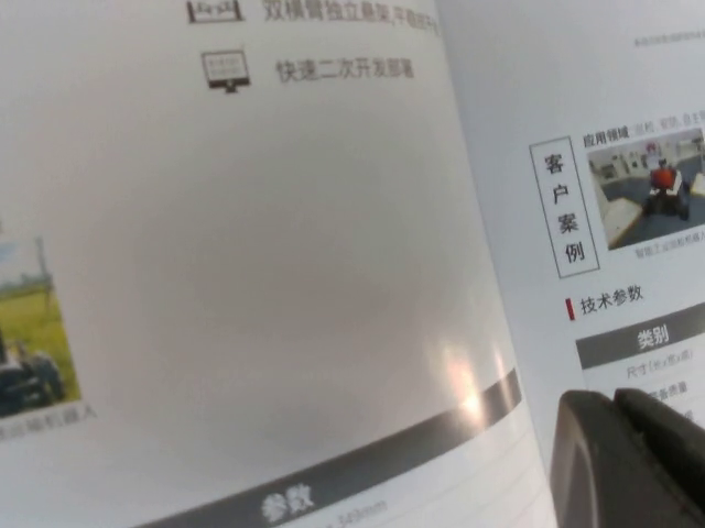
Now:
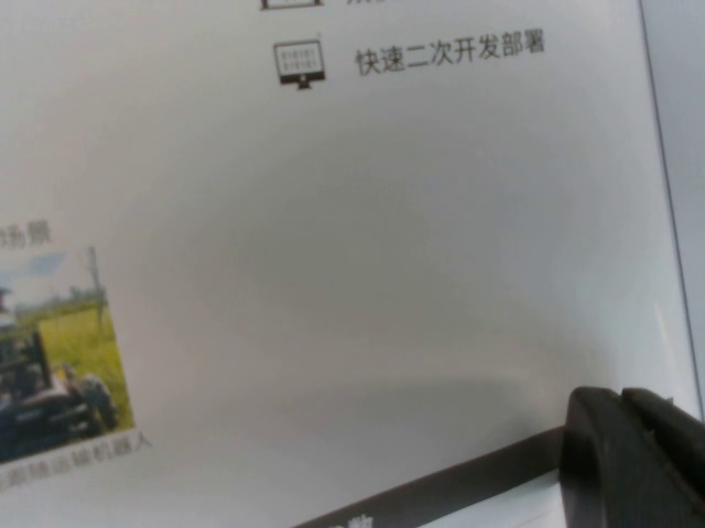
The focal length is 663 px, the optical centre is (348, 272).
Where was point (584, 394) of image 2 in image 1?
on the gripper
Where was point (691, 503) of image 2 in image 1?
on the gripper
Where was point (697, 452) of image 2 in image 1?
on the gripper
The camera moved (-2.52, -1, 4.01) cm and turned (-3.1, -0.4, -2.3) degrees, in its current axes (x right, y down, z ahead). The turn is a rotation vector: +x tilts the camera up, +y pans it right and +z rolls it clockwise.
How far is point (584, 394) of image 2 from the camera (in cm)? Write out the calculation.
Match in image 1: it moves with the camera, so can't triangulate
Depth by eye: about 10.7 cm
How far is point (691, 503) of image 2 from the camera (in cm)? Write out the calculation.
Match in image 1: it moves with the camera, so can't triangulate
Depth by eye: about 7.8 cm
